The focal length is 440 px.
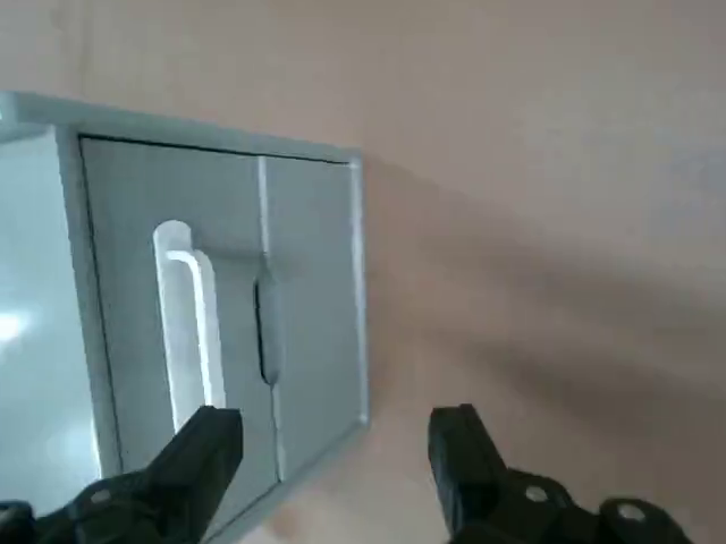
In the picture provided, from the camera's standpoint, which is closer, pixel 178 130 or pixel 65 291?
pixel 65 291

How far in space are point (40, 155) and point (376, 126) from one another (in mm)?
333

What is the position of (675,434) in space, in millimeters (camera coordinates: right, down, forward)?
(280, 144, 395)

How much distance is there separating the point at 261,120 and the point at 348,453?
46.3 cm

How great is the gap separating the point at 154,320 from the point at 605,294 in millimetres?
385

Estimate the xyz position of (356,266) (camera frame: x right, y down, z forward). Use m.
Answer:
(-0.012, -0.012, 0.522)

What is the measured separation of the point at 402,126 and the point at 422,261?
0.151 m

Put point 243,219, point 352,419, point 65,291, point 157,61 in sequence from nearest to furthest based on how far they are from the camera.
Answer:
point 65,291 < point 243,219 < point 352,419 < point 157,61

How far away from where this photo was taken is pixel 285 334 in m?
0.424

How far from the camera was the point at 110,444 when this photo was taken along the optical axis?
0.929ft

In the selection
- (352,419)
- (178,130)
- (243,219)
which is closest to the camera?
(178,130)

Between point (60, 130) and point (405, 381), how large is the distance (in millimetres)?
416

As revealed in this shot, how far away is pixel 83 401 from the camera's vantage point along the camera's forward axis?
275 mm

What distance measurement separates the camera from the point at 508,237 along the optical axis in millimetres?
445

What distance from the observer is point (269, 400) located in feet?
1.347

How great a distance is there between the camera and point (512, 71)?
421mm

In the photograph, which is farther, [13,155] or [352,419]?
[352,419]

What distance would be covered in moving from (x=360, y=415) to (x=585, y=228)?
0.338m

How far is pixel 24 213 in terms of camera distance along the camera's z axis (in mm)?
276

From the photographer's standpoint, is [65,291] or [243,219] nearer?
[65,291]

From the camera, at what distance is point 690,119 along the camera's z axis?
0.359m

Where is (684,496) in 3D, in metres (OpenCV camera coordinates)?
(0.290, 0.202, 0.398)

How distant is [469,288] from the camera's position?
0.474 metres
